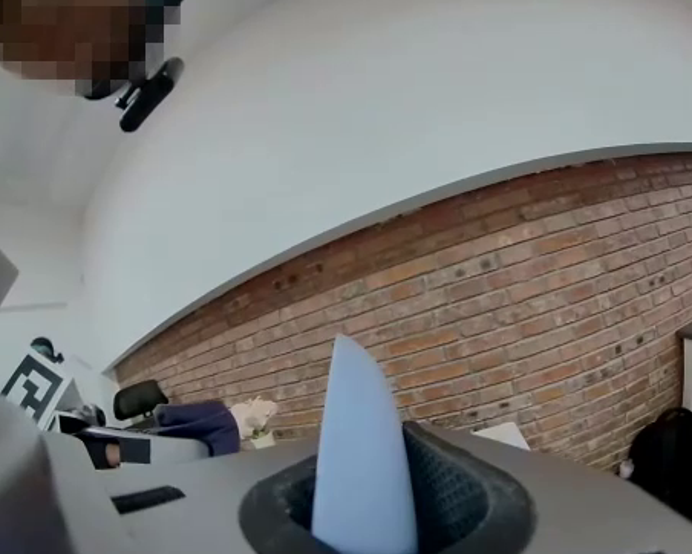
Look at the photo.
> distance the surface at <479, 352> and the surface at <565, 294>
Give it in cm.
Around 35.5 cm
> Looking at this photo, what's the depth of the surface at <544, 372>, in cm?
Around 54.8 cm
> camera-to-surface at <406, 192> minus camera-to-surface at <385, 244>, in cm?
Around -15.6 cm
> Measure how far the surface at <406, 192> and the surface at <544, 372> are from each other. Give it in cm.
Around 73.9 cm
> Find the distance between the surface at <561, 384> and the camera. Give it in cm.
Around 51.8 cm
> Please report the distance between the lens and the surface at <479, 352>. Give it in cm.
Around 64.2 cm
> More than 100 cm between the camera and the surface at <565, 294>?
No
